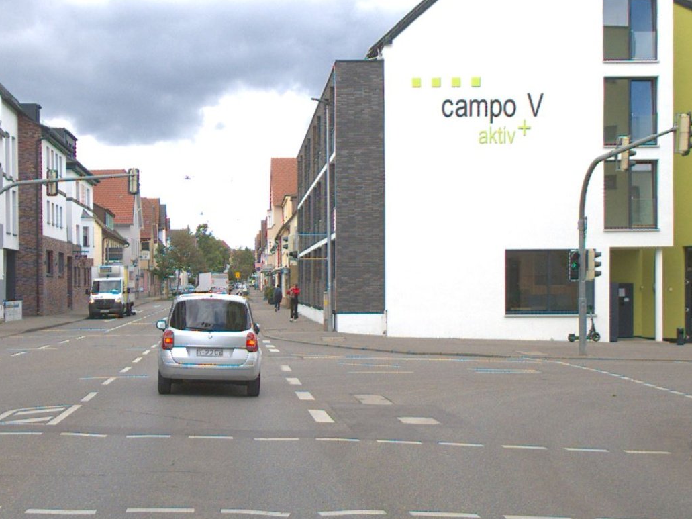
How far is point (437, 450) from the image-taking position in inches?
452

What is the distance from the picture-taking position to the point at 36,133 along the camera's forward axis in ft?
196

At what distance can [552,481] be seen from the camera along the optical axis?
387 inches

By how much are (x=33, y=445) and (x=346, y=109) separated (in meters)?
29.7

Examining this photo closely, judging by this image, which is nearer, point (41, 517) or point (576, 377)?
point (41, 517)

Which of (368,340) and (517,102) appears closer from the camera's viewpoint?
(368,340)

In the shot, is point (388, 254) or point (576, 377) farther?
point (388, 254)

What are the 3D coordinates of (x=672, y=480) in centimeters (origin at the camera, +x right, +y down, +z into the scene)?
(302, 195, 1029)

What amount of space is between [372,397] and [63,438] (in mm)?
7231

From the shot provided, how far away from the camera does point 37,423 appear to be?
12.9 metres

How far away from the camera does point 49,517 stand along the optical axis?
7514 millimetres

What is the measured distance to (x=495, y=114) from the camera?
40108mm

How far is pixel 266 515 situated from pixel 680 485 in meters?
4.20

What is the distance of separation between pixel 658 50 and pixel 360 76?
426 inches

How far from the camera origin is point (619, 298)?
133 ft

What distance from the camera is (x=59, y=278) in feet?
212

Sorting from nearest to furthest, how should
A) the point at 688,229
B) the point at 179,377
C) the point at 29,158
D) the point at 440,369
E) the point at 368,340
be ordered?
1. the point at 179,377
2. the point at 440,369
3. the point at 368,340
4. the point at 688,229
5. the point at 29,158

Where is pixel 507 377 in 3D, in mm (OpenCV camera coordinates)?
(3232, 2274, 22189)

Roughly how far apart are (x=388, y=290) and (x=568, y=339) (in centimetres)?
649

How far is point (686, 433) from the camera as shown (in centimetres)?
1410

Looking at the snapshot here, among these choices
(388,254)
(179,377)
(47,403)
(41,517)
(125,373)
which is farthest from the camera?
(388,254)

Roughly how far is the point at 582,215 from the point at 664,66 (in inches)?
228

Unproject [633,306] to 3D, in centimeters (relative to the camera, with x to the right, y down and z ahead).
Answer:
(1114, 176, 4337)
